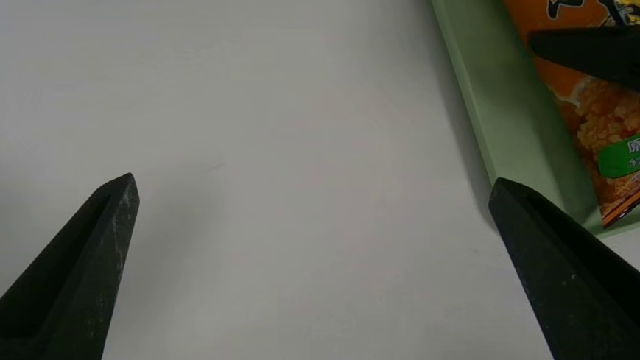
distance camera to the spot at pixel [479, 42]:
0.303 m
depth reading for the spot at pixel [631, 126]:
0.262 m
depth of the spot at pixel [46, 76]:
0.244 m
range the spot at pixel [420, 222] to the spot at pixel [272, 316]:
0.097 m
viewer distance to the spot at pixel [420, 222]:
0.271 m
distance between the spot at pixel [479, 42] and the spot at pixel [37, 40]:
0.255 m
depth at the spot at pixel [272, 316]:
0.241 m
